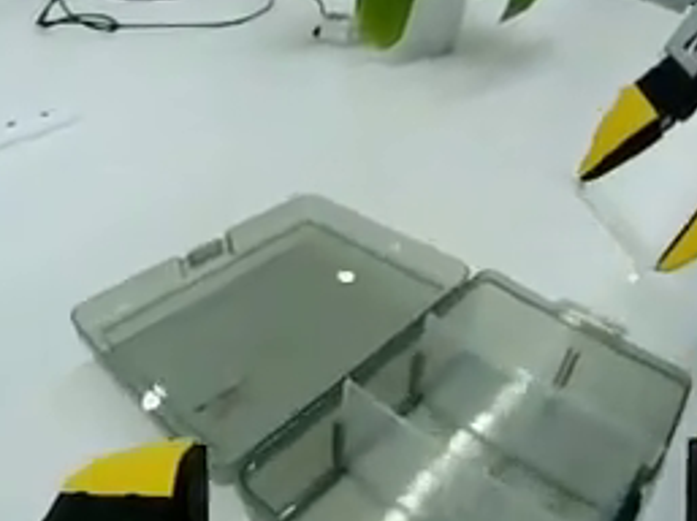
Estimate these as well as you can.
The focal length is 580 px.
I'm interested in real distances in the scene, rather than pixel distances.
Operator: Next, the distance between the spot at (88, 269) and the spot at (568, 9).
Robot: roughly 115.8 centimetres
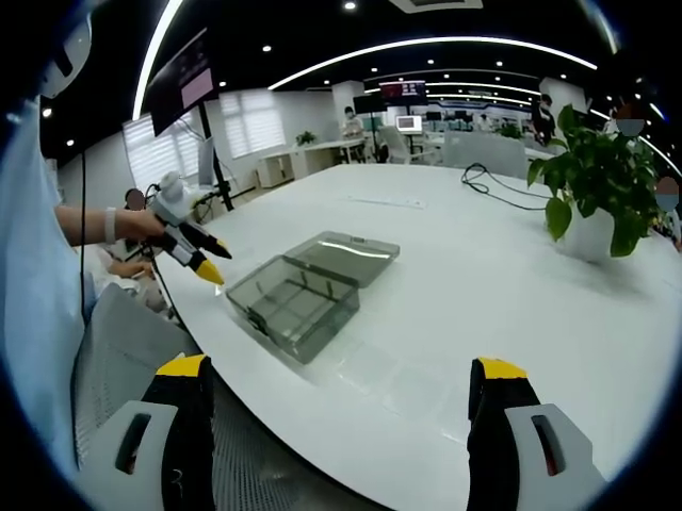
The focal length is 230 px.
Operator: Next, the distance between the spot at (262, 402) and the spot at (326, 132).
Robot: roughly 664.3 centimetres
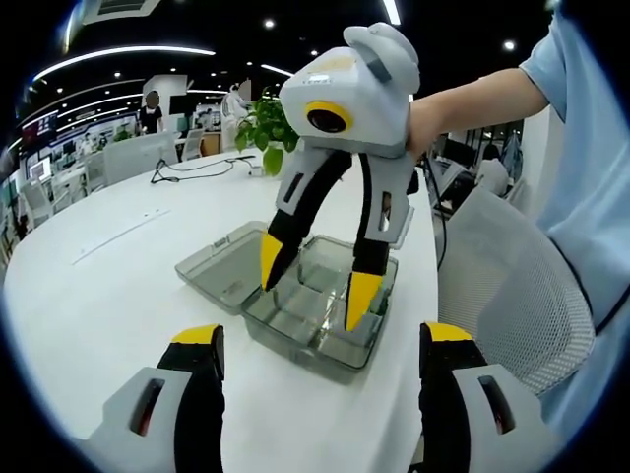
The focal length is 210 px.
Operator: Next, the distance between the spot at (336, 385) and the spot at (409, 370).
Robot: roughly 7.7 centimetres
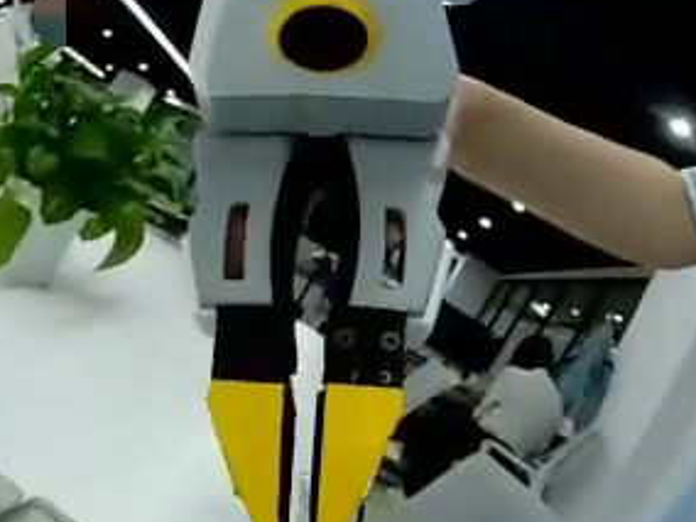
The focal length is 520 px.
Operator: Next, the distance between the spot at (694, 319) and the spot at (525, 410).
Robot: roughly 95.8 centimetres
